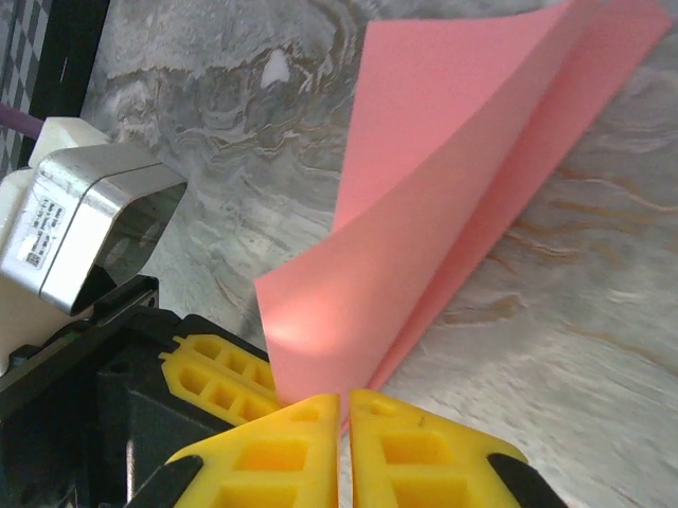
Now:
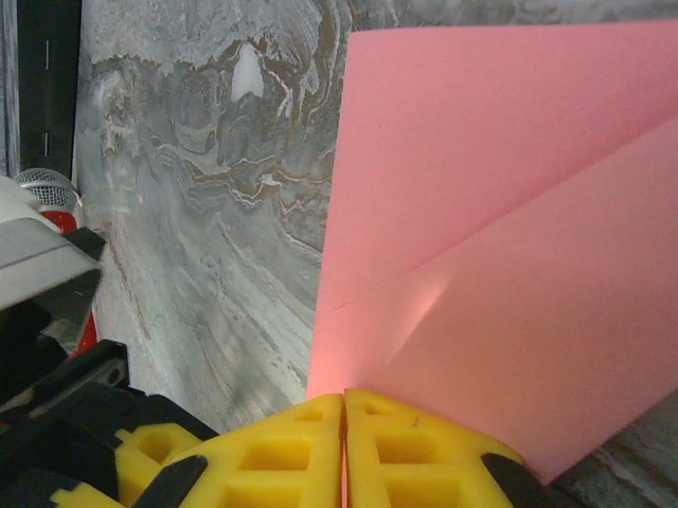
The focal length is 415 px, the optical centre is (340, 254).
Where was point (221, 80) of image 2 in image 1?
[252, 75]
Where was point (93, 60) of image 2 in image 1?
[110, 76]
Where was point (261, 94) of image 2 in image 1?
[286, 80]
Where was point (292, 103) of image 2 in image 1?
[312, 82]
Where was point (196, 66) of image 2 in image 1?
[229, 68]
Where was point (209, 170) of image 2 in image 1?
[235, 139]
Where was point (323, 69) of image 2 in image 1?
[335, 59]
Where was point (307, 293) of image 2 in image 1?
[318, 201]
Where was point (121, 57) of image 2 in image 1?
[146, 70]
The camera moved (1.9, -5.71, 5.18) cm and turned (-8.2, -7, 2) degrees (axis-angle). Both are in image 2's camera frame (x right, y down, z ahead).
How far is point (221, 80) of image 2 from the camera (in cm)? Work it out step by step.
Match in image 1: (252, 75)
Lens distortion: small
Without the rotation = (252, 75) rotated by (8.2, 7, -2) degrees = (292, 6)
Parallax in y = 6 − 80 = -74 px
Pixels from centre = 6 − 254 = -248 px
Depth = (focal length × move down − pixels from centre × move ahead) / parallax = (415 × (-5.71) − (-248) × 5.18) / (-74) = (-2369.65 − (-1284.64)) / (-74) = -1085.01 / (-74) = 14.7 cm
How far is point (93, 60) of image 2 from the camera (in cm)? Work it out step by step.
Match in image 1: (110, 76)
Lens distortion: small
Without the rotation = (110, 76) rotated by (8.2, 7, -2) degrees = (152, 22)
Parallax in x = 152 − 93 = 59 px
Pixels from centre = 152 − 340 = -188 px
Depth = (focal length × move right − pixels from centre × move ahead) / parallax = (415 × 1.9 − (-188) × 5.18) / 59 = (788.5 − (-973.84)) / 59 = 1762.34 / 59 = 29.9 cm
